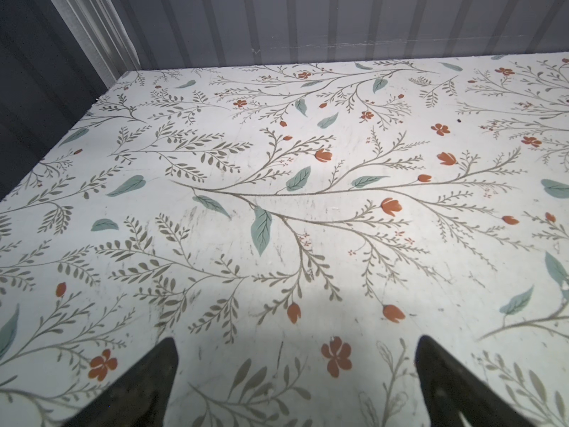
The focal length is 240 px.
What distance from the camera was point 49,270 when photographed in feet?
0.574

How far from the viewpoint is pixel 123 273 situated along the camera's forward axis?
0.168 meters

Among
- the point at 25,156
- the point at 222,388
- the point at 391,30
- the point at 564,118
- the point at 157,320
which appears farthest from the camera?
the point at 391,30

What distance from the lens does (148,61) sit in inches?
15.51

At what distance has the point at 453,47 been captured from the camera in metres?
0.335

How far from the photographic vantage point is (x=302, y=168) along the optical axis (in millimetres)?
210

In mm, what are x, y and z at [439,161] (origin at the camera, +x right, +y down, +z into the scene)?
(133, -42, 199)

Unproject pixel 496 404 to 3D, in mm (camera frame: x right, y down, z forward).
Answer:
(55, 46, 59)

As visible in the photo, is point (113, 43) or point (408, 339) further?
point (113, 43)

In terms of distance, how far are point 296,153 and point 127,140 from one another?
0.180m

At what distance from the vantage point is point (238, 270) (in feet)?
0.526

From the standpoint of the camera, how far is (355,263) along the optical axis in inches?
6.10

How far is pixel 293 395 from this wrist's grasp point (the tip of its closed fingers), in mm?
42

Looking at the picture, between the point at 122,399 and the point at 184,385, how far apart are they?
0.220ft

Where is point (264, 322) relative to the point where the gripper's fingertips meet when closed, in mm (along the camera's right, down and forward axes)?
(-15, 8, 46)

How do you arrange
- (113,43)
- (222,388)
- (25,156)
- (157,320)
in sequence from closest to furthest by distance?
(222,388)
(157,320)
(25,156)
(113,43)

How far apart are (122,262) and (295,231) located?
123 millimetres

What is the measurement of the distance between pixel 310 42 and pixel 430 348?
1.273 ft

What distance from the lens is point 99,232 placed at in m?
0.190

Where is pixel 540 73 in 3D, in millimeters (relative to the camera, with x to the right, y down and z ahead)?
(297, -152, 263)

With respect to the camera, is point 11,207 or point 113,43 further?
point 113,43

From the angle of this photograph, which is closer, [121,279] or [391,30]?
[121,279]

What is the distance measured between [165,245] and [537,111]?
358 mm

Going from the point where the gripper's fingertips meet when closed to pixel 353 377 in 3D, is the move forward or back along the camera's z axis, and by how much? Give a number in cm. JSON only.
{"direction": "forward", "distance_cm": 2.6}

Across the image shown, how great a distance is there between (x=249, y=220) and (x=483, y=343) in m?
0.157

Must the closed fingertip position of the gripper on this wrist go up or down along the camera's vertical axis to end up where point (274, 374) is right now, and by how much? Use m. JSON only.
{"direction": "down", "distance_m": 0.027}

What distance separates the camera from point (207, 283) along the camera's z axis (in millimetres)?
157
